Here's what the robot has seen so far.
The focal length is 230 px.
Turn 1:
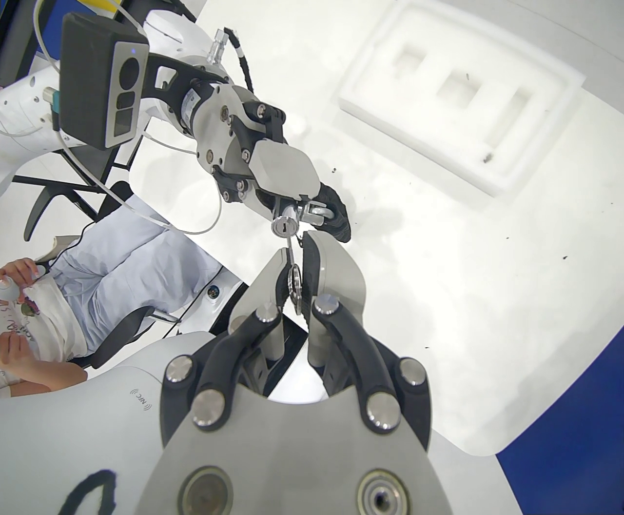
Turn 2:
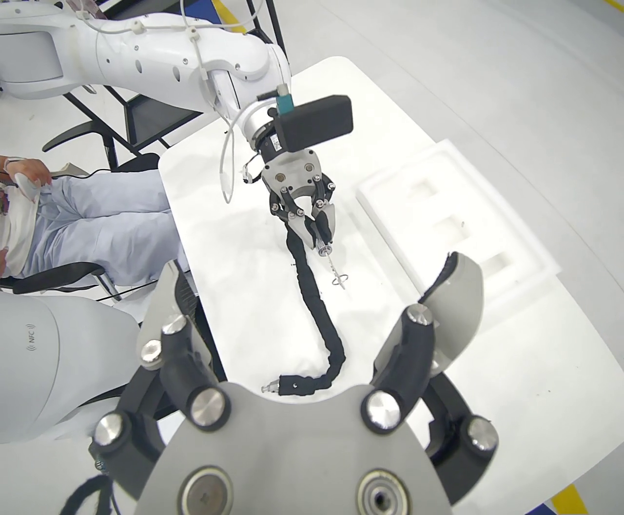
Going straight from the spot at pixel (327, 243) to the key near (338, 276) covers 163 mm.
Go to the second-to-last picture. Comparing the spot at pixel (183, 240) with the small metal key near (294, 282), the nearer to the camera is the small metal key near (294, 282).
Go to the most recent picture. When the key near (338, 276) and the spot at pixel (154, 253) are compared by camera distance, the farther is the spot at pixel (154, 253).
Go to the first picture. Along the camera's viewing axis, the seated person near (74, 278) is 647 mm out.
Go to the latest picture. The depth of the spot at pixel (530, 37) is 1225 mm.
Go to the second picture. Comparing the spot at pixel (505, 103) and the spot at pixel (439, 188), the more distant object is the spot at pixel (505, 103).
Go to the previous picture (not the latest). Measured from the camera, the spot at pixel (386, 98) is 365 mm away.
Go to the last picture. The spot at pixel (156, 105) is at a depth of 1019 mm.
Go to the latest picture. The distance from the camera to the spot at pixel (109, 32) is 244 mm.
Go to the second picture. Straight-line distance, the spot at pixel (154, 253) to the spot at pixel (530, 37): 2314 mm.
